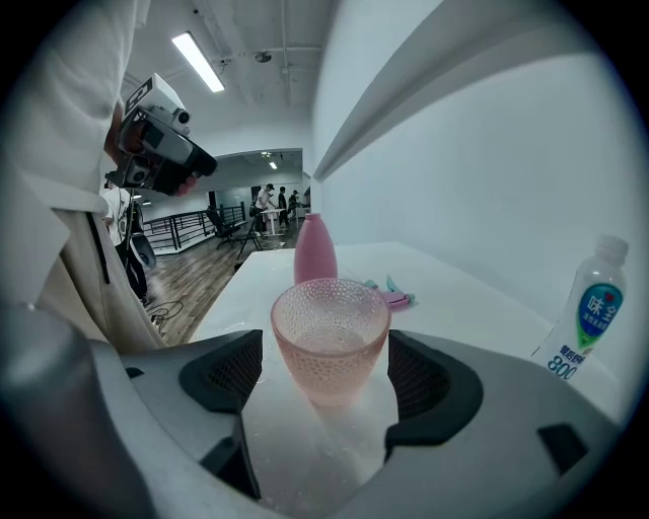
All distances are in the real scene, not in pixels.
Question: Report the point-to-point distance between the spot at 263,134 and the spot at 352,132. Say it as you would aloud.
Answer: two hundred ninety-five centimetres

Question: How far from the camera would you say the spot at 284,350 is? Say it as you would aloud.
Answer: eight centimetres

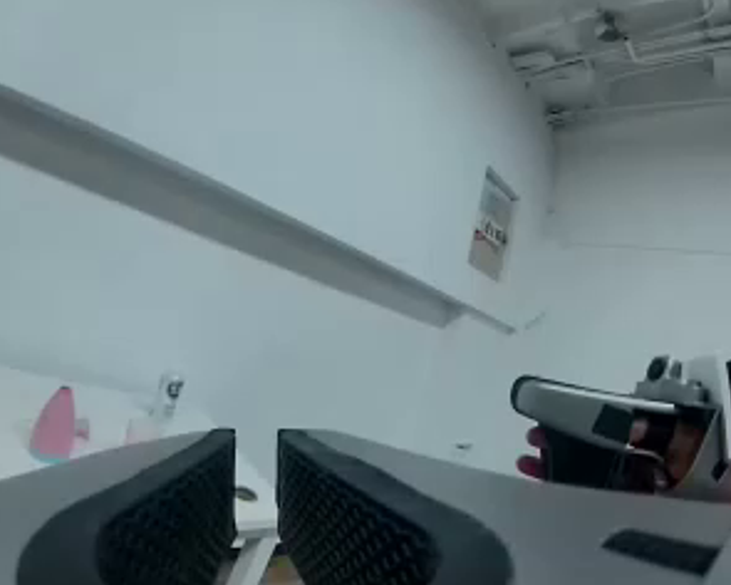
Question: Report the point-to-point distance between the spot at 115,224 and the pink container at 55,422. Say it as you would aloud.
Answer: sixty-seven centimetres

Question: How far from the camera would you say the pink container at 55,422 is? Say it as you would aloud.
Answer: fifty-five centimetres

